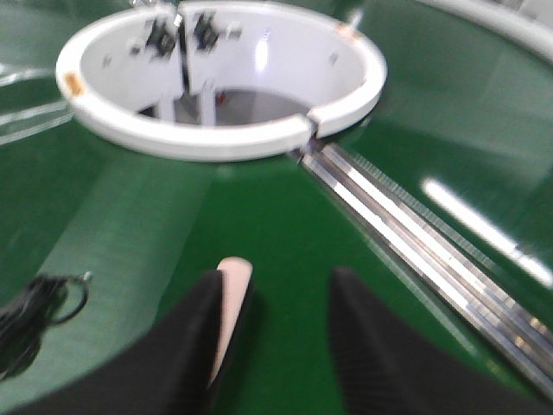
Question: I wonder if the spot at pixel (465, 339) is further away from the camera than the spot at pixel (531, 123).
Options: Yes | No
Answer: No

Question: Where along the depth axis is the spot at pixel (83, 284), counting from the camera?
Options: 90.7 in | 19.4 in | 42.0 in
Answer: 19.4 in

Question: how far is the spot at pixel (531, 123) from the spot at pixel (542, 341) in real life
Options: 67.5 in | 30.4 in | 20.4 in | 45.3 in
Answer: 20.4 in

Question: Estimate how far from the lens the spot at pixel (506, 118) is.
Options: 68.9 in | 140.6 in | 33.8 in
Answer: 33.8 in

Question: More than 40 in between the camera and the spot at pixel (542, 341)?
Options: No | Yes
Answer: No

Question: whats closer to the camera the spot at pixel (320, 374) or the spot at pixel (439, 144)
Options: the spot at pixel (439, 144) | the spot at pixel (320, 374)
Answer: the spot at pixel (320, 374)

